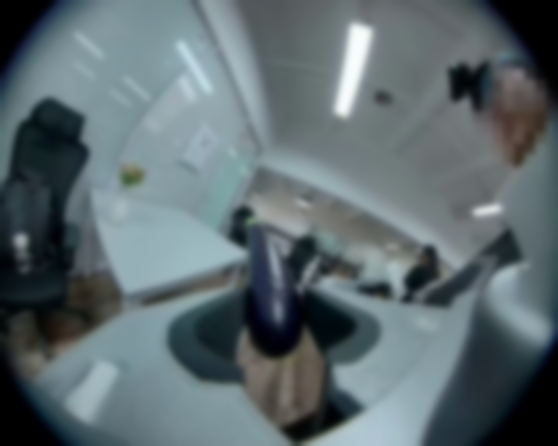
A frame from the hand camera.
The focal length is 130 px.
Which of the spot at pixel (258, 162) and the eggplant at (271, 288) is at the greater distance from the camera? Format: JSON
{"answer": "spot at pixel (258, 162)"}
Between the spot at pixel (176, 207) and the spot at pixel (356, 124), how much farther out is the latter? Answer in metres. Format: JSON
{"answer_m": 0.8}
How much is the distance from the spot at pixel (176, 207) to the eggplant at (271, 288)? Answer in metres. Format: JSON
{"answer_m": 1.8}
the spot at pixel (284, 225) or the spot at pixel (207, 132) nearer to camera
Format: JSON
{"answer": "spot at pixel (207, 132)"}
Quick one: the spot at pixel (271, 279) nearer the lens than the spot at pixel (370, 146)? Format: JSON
{"answer": true}
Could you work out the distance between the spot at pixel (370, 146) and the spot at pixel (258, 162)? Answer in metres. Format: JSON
{"answer_m": 2.7}
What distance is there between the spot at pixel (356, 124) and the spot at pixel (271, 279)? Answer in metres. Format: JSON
{"answer_m": 3.4}
